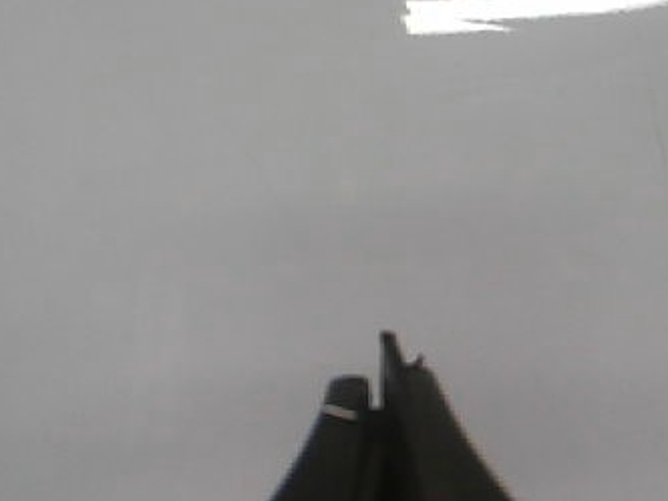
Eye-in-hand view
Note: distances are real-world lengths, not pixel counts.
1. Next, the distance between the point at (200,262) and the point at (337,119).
73 mm.
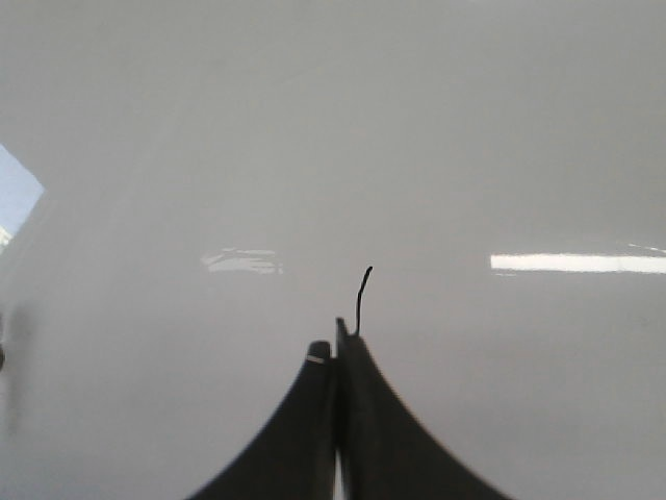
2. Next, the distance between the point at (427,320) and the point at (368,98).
198 mm.
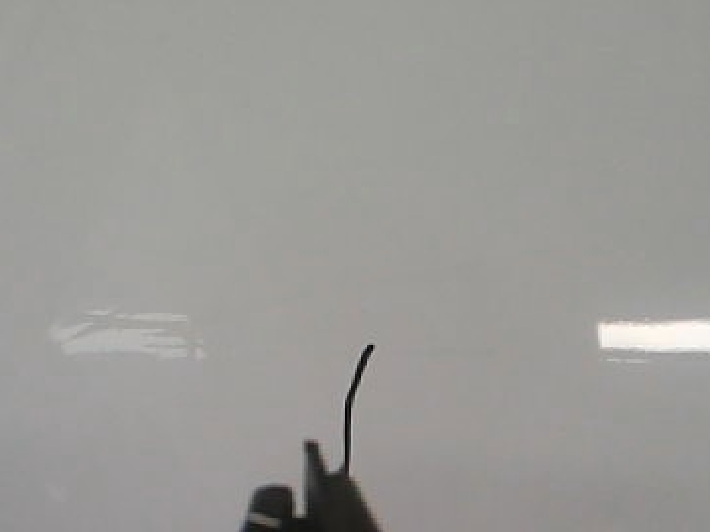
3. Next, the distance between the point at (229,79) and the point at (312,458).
188 mm.
